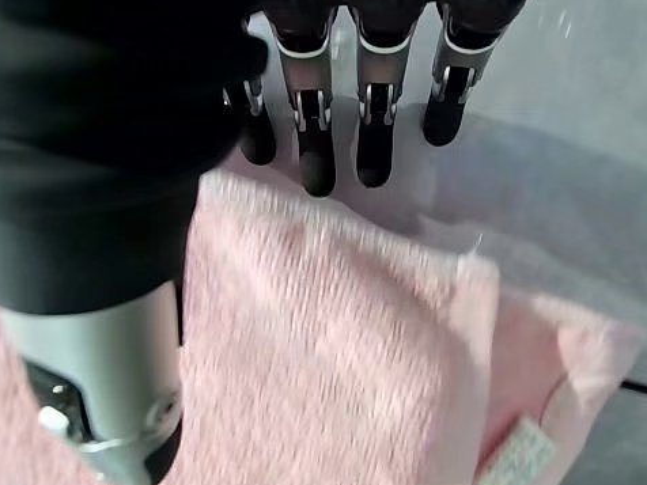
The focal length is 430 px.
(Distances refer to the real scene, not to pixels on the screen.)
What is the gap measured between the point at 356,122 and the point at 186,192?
4.29 inches

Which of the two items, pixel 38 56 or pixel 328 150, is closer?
pixel 38 56

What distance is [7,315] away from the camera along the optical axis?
6.4cm

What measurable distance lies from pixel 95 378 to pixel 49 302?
15mm

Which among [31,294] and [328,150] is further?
[328,150]

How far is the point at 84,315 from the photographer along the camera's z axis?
0.064 metres

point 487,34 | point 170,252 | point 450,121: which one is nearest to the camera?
point 170,252

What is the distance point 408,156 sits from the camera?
0.175m

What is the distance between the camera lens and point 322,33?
4.41 inches

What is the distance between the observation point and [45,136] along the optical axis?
5.1cm

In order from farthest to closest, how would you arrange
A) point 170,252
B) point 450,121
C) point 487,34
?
point 450,121 > point 487,34 > point 170,252

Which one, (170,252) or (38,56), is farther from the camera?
(170,252)

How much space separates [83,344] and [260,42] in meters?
0.053

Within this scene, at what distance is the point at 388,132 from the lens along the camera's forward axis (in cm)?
15.2

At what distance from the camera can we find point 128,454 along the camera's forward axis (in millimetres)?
77

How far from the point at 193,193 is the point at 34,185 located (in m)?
0.021

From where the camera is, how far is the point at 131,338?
0.226 feet

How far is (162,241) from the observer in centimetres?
6.6

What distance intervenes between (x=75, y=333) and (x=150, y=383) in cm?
1.6

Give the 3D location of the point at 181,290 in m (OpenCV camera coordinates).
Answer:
(-0.024, 0.008, 0.076)

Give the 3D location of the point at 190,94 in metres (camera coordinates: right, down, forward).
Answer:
(-0.018, -0.020, 0.058)

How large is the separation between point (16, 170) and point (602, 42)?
0.176 meters

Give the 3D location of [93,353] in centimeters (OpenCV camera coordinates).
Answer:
(-3.5, 1.7, 6.7)
